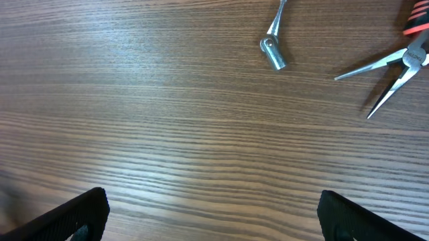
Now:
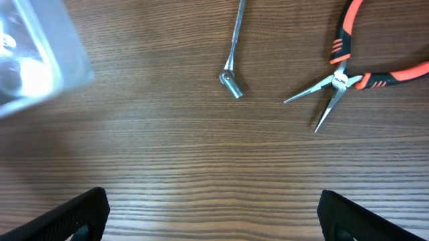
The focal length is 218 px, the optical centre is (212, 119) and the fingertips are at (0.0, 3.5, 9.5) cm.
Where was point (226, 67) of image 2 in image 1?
[270, 32]
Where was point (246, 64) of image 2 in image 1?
[293, 30]
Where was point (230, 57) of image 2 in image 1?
[276, 19]
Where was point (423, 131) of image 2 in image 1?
out of view
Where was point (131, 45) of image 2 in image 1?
[161, 0]
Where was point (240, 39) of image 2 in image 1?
out of view
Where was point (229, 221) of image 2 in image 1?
[251, 206]
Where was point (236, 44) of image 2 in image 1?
[285, 4]
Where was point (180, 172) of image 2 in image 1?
[203, 148]
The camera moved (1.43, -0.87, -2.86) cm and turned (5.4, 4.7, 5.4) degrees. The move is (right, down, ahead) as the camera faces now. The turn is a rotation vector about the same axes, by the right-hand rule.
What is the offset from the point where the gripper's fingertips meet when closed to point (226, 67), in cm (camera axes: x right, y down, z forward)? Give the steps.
Match in image 1: (270, 32)
Lens distortion: small
Without the rotation = (270, 32) rotated by (-5.4, -4.7, -5.4) degrees = (243, 52)
Shift in x = 243 − 226 = 17 px
Pixels from centre = 243 − 212 = 31 px
Depth = (focal length × move right − pixels from centre × move ahead) / shift = (218 × 1.43 − 31 × (-2.86)) / 17 = (311.74 − (-88.66)) / 17 = 400.4 / 17 = 23.6 cm
Right of the camera = (x − centre x) × depth / focal length = (226 − 212) × 23.6 / 218 = 1.5 cm
Down from the camera = (y − centre y) × depth / focal length = (67 − 119) × 23.6 / 218 = -5.6 cm
Offset = (right, down, depth) − fingertips = (1.5, -5.6, 23.6) − (0.0, 3.5, 9.5) = (1.5, -9.1, 14.1) cm
Is that point where the fingertips would close? no
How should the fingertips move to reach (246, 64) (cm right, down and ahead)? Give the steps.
Match in image 1: (293, 30)
Lens distortion: small
Without the rotation = (293, 30) rotated by (-5.4, -4.7, -5.4) degrees = (264, 49)
Shift in x = 264 − 246 = 18 px
Pixels from centre = 264 − 212 = 52 px
Depth = (focal length × move right − pixels from centre × move ahead) / shift = (218 × 1.43 − 52 × (-2.86)) / 18 = (311.74 − (-148.72)) / 18 = 460.46 / 18 = 25.6 cm
Right of the camera = (x − centre x) × depth / focal length = (246 − 212) × 25.6 / 218 = 4.0 cm
Down from the camera = (y − centre y) × depth / focal length = (64 − 119) × 25.6 / 218 = -6.5 cm
Offset = (right, down, depth) − fingertips = (4.0, -6.5, 25.6) − (0.0, 3.5, 9.5) = (4.0, -10.0, 16.1) cm
Is that point where the fingertips would close? no
